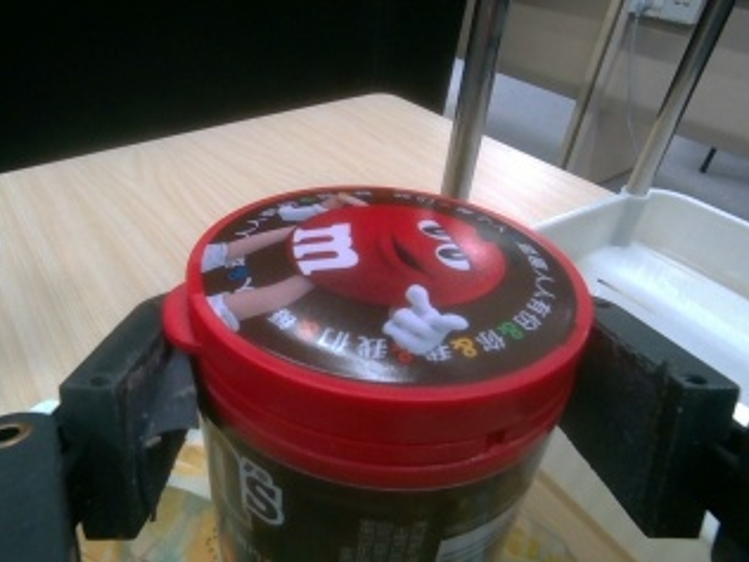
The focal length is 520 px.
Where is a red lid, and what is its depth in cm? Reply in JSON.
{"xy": [378, 314], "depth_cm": 7.2}
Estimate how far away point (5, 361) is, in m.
0.29
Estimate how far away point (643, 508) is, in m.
0.07
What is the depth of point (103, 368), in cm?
6.8
